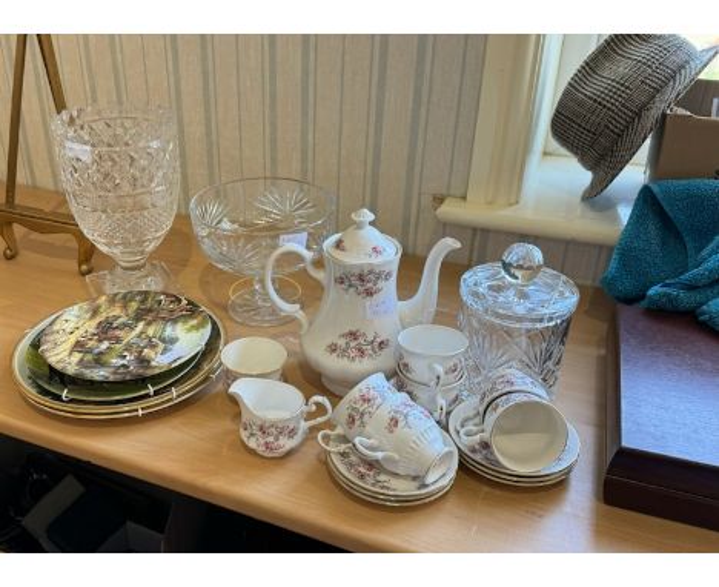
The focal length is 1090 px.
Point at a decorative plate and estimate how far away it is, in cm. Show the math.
Pixel: (120, 406)
Edges: (20, 391), (218, 374)
Size in the image = sqrt((218 - 20)**2 + (391 - 374)**2) = 199 px
Real size ~ 24.8 cm
Distance = focal length * real size / size in the image = 1090 * 24.8 / 199 = 135.8 cm
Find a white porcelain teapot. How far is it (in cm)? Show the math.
Pixel: (358, 301)
Edges: (323, 381), (390, 237)
Size in the image = sqrt((390 - 323)**2 + (381 - 237)**2) = 159 px
Real size ~ 20.0 cm
Distance = focal length * real size / size in the image = 1090 * 20.0 / 159 = 137.1 cm
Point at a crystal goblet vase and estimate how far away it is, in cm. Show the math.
Pixel: (120, 188)
Edges: (106, 106), (139, 288)
Size in the image = sqrt((139 - 106)**2 + (288 - 106)**2) = 185 px
Real size ~ 26.7 cm
Distance = focal length * real size / size in the image = 1090 * 26.7 / 185 = 157.3 cm
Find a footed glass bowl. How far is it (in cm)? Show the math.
Pixel: (258, 234)
Edges: (232, 317), (281, 179)
Size in the image = sqrt((281 - 232)**2 + (317 - 179)**2) = 146 px
Real size ~ 22.6 cm
Distance = focal length * real size / size in the image = 1090 * 22.6 / 146 = 168.7 cm
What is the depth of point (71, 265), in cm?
171.5
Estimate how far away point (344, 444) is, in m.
1.285
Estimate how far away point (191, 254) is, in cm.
177.5
